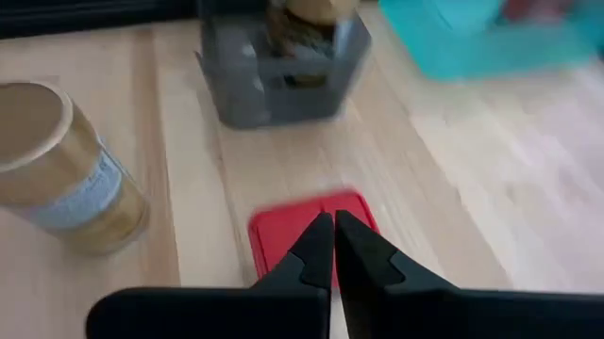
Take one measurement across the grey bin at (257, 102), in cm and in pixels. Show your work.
Actual size ≈ 12.7 cm
Opposite edges: (200, 64), (360, 64)
Size in pixels = 360 − 200 = 160 px
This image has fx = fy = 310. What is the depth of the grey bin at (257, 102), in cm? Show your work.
Depth = focal length × actual size / size in pixels = 310 × 12.7 / 160 = 24.6 cm
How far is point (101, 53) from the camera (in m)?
0.325
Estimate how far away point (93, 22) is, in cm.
34.0
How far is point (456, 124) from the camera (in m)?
0.311
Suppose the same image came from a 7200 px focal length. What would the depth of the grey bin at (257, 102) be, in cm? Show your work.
Depth = focal length × actual size / size in pixels = 7200 × 12.7 / 160 = 571.5 cm
